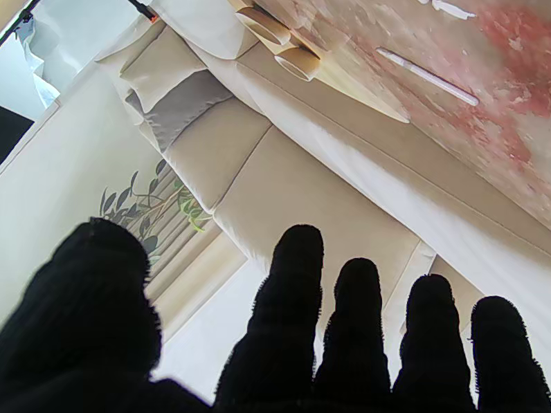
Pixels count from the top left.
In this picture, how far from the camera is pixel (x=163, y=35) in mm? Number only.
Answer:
1045
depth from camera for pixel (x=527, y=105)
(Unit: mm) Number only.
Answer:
266
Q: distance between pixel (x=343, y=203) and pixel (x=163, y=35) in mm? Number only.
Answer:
730
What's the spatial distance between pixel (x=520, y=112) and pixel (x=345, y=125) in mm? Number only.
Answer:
403
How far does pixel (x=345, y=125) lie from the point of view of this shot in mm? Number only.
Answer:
675
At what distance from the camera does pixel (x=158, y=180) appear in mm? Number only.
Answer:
845
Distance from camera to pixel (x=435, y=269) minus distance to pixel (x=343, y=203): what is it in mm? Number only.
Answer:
-106
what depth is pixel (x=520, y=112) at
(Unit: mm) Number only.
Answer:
284
